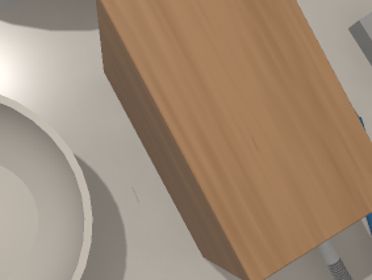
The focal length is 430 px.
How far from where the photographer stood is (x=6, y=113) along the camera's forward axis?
0.178m

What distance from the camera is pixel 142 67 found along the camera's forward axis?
133 millimetres

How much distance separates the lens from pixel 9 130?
0.187m

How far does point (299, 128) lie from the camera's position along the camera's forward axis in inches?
5.42

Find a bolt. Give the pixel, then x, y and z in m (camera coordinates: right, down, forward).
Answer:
(341, 275), at (0.076, 0.067, 0.207)

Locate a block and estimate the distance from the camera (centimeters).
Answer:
[238,105], 13.6 centimeters
